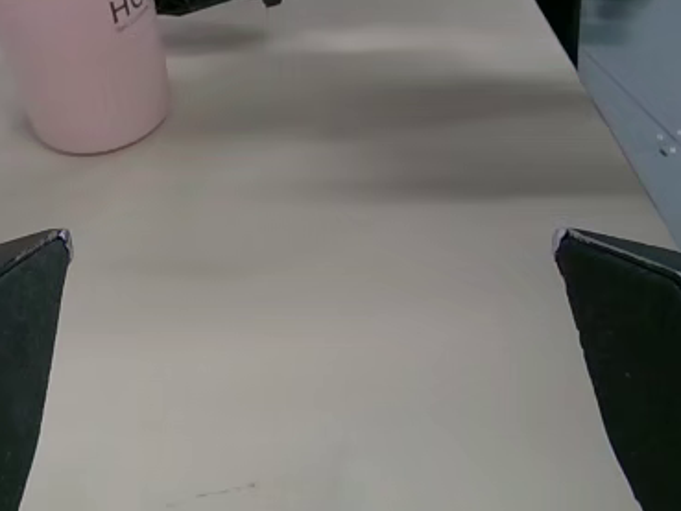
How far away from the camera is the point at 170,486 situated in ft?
0.799

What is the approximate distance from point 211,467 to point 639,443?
185 millimetres

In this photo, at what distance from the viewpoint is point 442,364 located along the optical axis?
274 millimetres

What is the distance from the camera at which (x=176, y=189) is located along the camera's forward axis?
0.340m

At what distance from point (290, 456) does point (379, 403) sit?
37 mm

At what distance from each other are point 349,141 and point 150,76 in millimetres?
104

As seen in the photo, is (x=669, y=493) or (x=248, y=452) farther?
(x=248, y=452)

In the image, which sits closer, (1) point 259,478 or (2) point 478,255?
(1) point 259,478

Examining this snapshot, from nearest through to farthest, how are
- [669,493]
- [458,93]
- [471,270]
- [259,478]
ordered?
[669,493], [259,478], [471,270], [458,93]

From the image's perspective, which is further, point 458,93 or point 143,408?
point 458,93

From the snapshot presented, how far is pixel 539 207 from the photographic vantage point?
0.330 meters

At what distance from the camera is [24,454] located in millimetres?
82

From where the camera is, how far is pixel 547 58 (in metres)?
0.405

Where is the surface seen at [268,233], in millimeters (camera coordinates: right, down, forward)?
(-32, -10, 321)

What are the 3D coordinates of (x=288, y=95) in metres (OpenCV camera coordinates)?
(-0.028, -0.086, 0.386)

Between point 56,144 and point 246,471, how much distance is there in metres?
0.206

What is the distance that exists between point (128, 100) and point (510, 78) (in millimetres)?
200

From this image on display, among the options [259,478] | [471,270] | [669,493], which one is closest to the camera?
[669,493]

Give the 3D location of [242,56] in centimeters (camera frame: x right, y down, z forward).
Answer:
(-5.7, -11.5, 41.2)

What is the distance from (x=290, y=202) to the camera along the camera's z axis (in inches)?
13.09

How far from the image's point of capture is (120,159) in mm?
355

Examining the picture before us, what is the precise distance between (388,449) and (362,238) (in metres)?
0.098

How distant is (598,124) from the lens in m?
0.367
